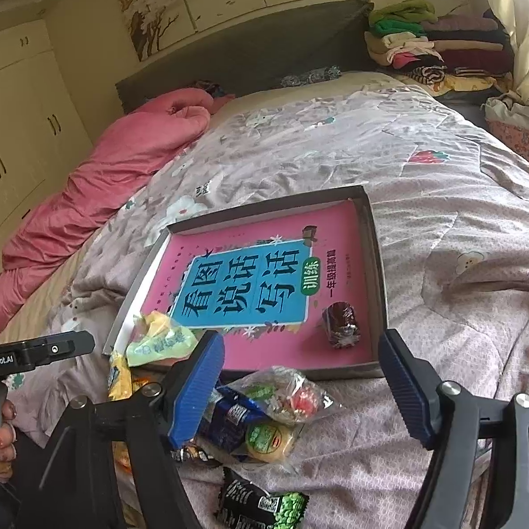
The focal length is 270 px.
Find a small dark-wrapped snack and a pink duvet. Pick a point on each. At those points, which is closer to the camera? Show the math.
Small dark-wrapped snack: at (342, 318), depth ≈ 20.6 cm
Pink duvet: at (120, 160), depth ≈ 64.5 cm
Compare the depths: 20.6 < 64.5
Closer: small dark-wrapped snack
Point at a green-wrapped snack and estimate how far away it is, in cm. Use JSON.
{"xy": [160, 338], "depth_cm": 25.0}
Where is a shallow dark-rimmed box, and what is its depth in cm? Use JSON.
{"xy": [377, 262], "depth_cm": 24.8}
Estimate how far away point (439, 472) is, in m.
0.041
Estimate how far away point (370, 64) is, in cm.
153.2
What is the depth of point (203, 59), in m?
1.548
